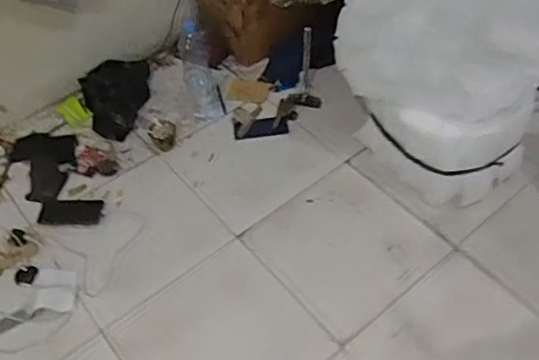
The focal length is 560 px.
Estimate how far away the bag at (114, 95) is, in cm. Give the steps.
Edges: (118, 60), (118, 142)
Physical size ≈ 25.8 cm
Size in pixels = 142 - 60 = 82 px
Distance = focal length · physical size / size in pixels = 560 · 25.8 / 82 = 176.2 cm
